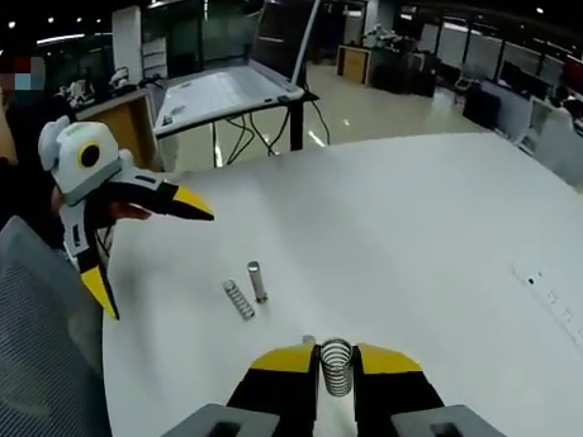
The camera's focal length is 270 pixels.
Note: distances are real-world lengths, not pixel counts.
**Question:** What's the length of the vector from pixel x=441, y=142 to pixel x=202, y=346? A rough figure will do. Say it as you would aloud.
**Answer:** Seventy-six centimetres

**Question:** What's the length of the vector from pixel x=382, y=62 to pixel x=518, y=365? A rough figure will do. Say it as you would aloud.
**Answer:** Five hundred eleven centimetres

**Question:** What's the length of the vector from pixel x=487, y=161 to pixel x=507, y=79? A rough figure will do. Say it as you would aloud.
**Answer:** Four hundred forty-eight centimetres

